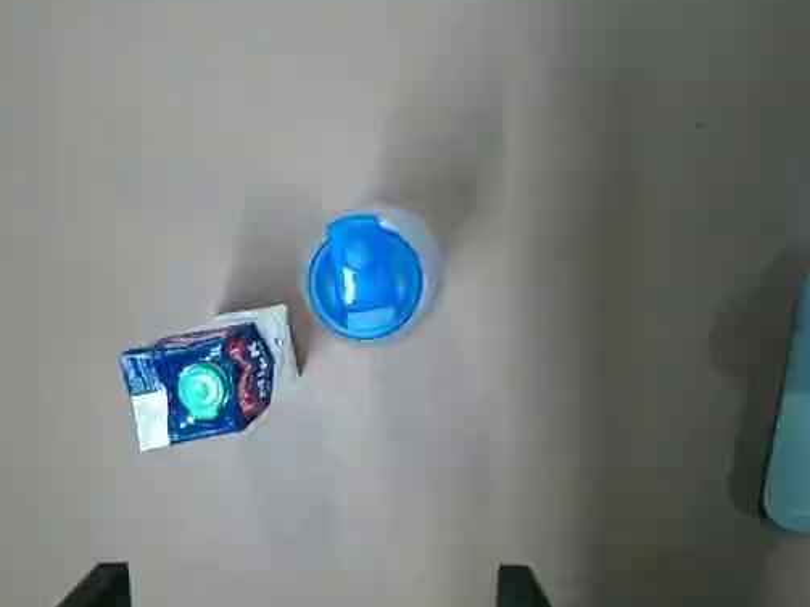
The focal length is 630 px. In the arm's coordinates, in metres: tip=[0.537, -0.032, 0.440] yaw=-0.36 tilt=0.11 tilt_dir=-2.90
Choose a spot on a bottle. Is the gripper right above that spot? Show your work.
Bottle: at (374, 268)
Spot straight below the gripper: (392, 337)
Offset right in the image ≈ 0.001 m
Offset up in the image ≈ 0.071 m
Image right, in the arm's axes = (cos(yaw), sin(yaw)) = (cos(-0.36), sin(-0.36)) = (0.936, -0.352)
Image up, in the arm's axes = (-sin(yaw), cos(yaw)) = (0.352, 0.936)
Move = offset right * image right + offset up * image up = 0.001 * (0.936, -0.352) + 0.071 * (0.352, 0.936) = (0.026, 0.066) m
New position = tip + move = (0.537, -0.032) + (0.026, 0.066) = (0.563, 0.034) m
Distance to move = sqrt(0.026^2 + 0.066^2) = 0.071 m
Lined up (within 0.02 m)? 0.071 >= 0.02, so no
